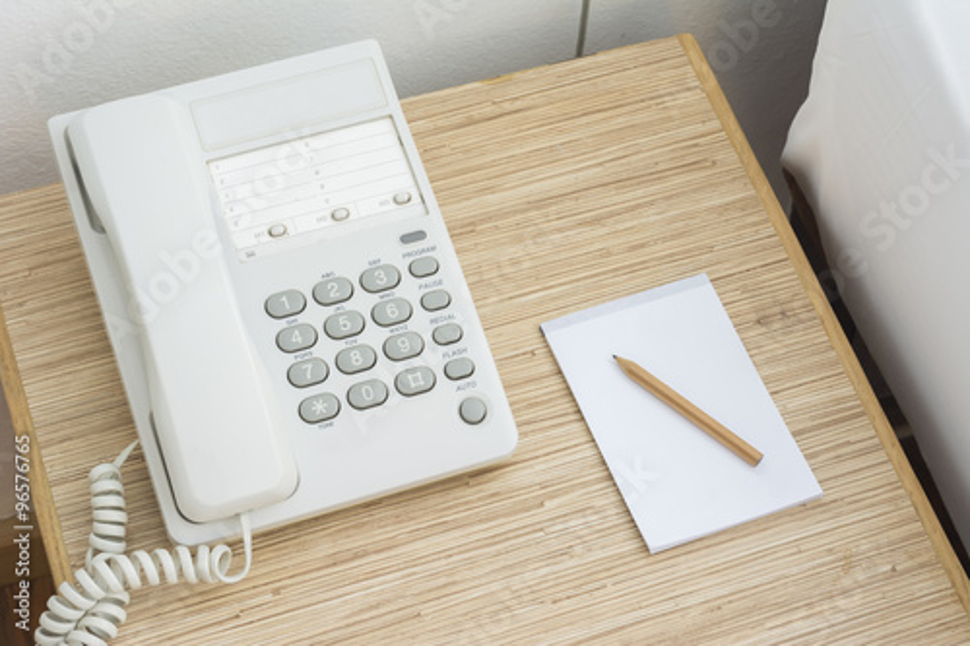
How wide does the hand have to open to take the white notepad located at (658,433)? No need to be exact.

Roughly 8 cm.

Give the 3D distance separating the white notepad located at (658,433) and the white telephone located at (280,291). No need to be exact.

Roughly 19 cm.

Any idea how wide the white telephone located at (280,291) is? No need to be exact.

Roughly 16 cm.

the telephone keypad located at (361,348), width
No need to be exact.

Roughly 9 cm.

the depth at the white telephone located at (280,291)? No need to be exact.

Roughly 77 cm.

